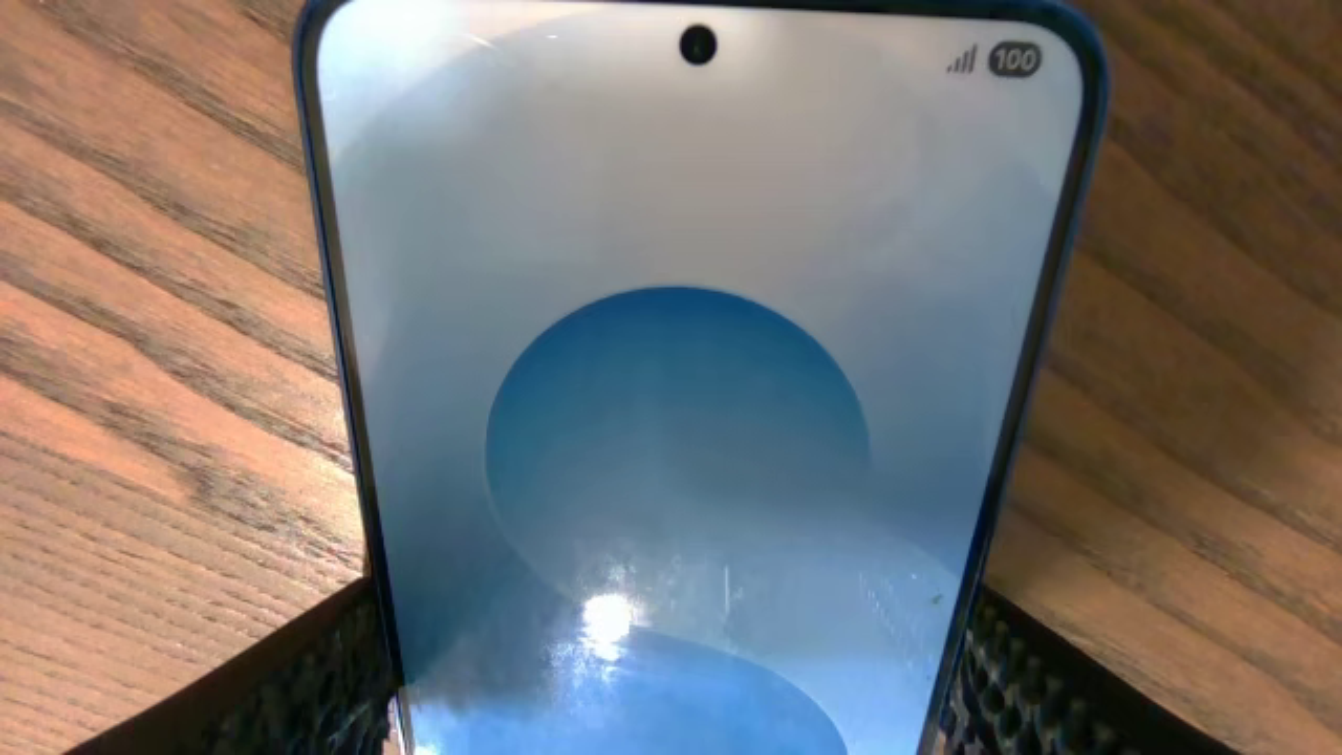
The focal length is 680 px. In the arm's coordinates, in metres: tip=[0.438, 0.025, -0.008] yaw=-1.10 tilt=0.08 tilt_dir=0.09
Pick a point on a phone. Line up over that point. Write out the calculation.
Phone: pixel (697, 217)
Spot straight below the gripper: (668, 619)
Gap right in the image ~ 0.002 m
Gap up in the image ~ 0.057 m
Image right, in the arm's axes = (cos(yaw), sin(yaw)) = (cos(-1.10), sin(-1.10)) = (0.454, -0.891)
Image up, in the arm's axes = (-sin(yaw), cos(yaw)) = (0.891, 0.454)
Move = gap right * image right + gap up * image up = 0.002 * (0.454, -0.891) + 0.057 * (0.891, 0.454) = (0.052, 0.024) m
Target = tip + move = (0.438, 0.025) + (0.052, 0.024) = (0.490, 0.049) m
Length of the move = sqrt(0.052**2 + 0.024**2) = 0.057 m
Already lined up (within 0.02 m)? 0.057 >= 0.02, so no
